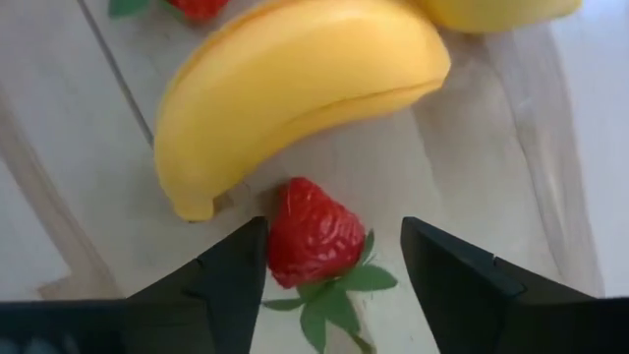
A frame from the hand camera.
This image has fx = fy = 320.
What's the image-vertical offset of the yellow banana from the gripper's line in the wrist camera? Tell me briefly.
A correction of 1.9 in up.

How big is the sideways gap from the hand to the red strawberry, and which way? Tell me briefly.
0.4 in to the left, more or less.

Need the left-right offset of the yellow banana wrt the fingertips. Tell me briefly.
Maybe 0.6 in to the left.

